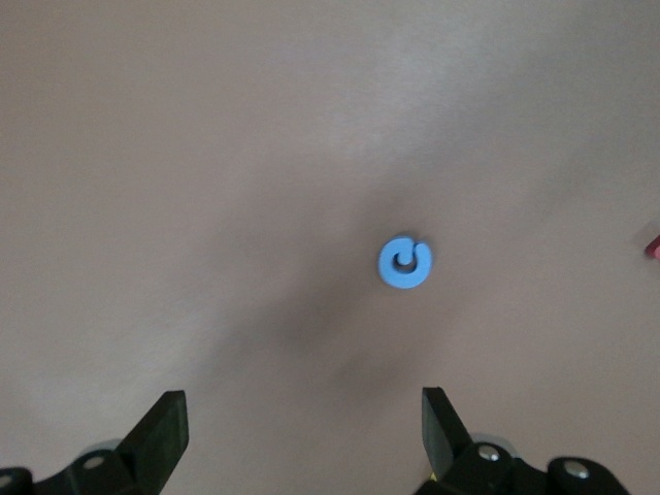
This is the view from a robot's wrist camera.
**Do you have the blue letter in sight? Return a boolean.**
True

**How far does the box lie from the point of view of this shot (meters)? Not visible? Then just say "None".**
None

